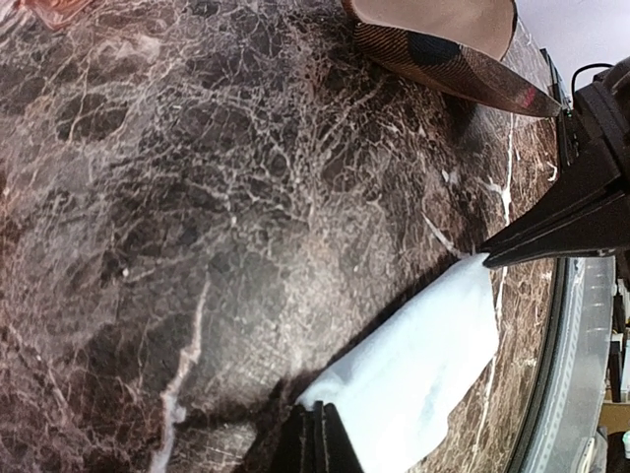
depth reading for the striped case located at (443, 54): 8.9 cm
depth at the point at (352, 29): 13.4 cm
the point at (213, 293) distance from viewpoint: 8.7 cm
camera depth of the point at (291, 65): 11.1 cm
